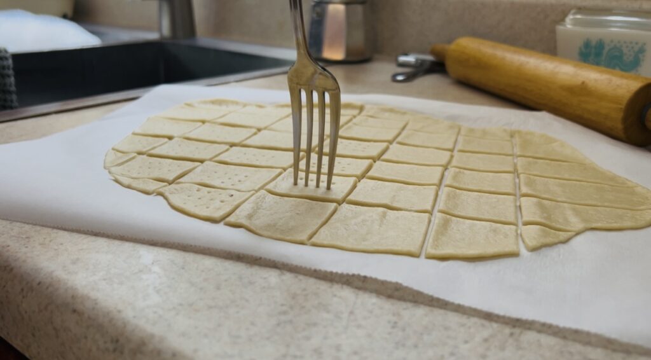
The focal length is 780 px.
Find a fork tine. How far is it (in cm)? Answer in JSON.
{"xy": [297, 126], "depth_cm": 38.2}
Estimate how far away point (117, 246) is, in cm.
33.9
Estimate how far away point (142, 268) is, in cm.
32.5
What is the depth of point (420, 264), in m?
0.329
